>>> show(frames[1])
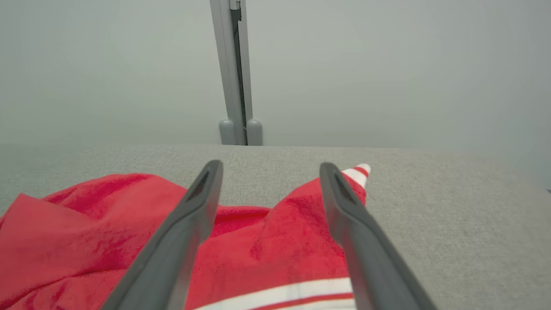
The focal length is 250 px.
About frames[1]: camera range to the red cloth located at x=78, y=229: 6.2 inches
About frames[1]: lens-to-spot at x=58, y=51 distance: 21.0 inches
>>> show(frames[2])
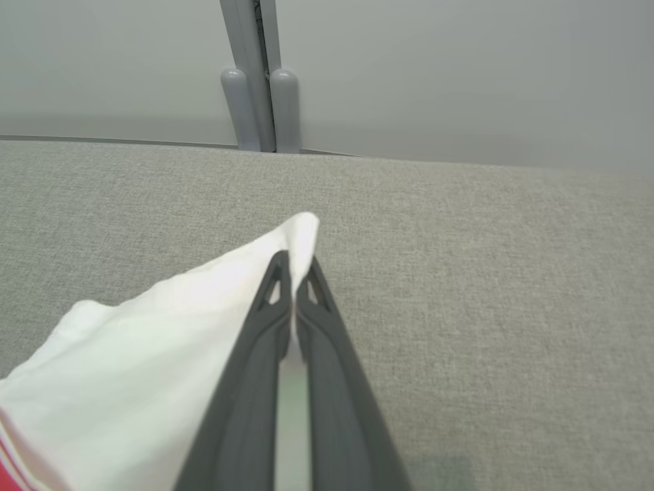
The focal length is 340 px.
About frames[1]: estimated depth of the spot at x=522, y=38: 18.0 inches
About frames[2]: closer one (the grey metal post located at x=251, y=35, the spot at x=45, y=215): The spot at x=45, y=215
